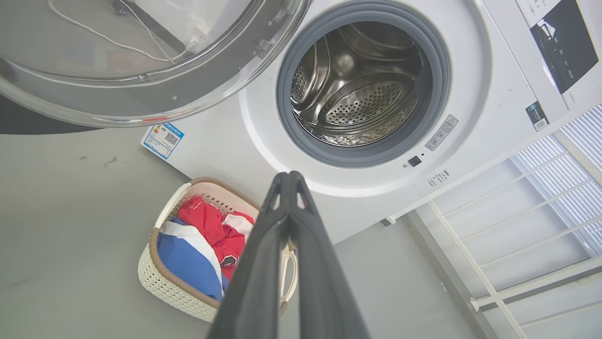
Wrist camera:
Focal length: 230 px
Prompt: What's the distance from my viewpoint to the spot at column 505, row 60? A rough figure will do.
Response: 0.40 meters.

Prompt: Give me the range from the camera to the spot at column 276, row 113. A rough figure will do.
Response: 0.52 meters.

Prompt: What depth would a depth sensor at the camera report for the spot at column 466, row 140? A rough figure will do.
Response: 0.48 meters.

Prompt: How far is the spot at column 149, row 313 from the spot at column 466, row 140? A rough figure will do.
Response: 0.72 meters.

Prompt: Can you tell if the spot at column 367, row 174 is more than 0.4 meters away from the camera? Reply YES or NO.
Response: YES.

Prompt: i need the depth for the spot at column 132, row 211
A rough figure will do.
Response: 0.50 meters.

